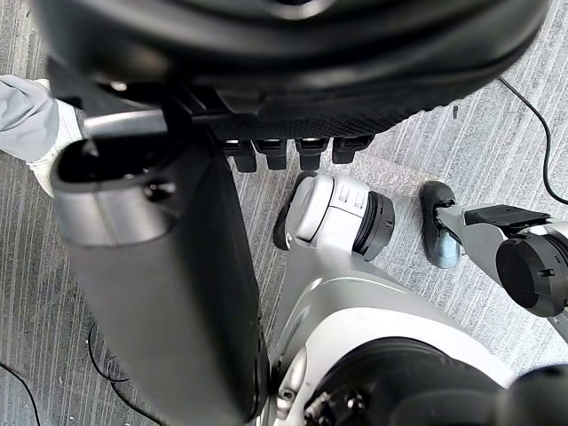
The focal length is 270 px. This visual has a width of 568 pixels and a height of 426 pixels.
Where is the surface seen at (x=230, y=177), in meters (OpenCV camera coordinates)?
(-0.016, -0.011, 0.074)

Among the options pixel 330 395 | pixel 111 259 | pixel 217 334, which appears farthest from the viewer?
pixel 330 395

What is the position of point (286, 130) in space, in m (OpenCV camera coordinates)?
(-0.001, -0.025, 0.079)

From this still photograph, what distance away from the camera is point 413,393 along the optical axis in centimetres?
8.3

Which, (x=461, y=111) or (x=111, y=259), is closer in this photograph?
(x=111, y=259)

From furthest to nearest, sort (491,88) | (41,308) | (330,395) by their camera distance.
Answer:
(41,308) > (491,88) > (330,395)

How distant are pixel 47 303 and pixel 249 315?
96.0 centimetres

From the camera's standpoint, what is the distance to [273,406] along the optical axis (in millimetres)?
124

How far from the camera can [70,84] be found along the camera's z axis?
0.165 ft

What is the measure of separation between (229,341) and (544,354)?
0.944m

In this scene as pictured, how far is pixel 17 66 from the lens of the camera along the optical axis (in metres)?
0.613

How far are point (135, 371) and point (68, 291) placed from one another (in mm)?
897

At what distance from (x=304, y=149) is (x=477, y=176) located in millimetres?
628

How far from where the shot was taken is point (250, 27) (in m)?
0.043

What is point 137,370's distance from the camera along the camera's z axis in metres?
0.064

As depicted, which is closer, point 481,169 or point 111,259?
point 111,259

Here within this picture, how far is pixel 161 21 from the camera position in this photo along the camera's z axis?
0.041m

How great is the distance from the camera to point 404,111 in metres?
0.063

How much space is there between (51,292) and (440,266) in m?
1.018

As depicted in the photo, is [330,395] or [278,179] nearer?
[330,395]

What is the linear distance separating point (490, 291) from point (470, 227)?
13.92 inches

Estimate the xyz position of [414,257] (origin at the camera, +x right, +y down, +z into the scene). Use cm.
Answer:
(30.1, 9.6, 64.8)

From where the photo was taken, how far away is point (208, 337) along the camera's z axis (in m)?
0.065
